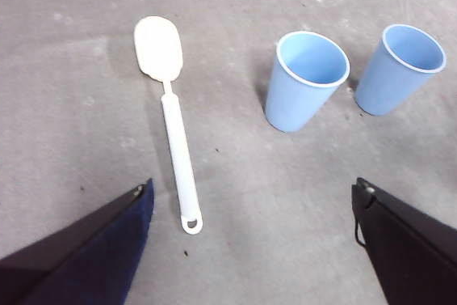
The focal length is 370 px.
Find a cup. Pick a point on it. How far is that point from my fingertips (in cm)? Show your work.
Where the fingertips would meet: pixel (253, 192), depth ≈ 13.3 cm
Cup: pixel (311, 66), depth ≈ 44.7 cm
Ahead = object depth - fingertip depth = 44.7 - 13.3 = 31.4 cm
Right of the fingertips ≈ 7.0 cm
Down from the fingertips ≈ -8.9 cm
Distance = √(ahead² + right² + down²) = √(31.4² + 7.0² + (-8.9)²) = 33.4 cm
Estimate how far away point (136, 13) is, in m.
0.528
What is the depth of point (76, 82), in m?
0.438
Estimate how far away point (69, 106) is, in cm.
41.8
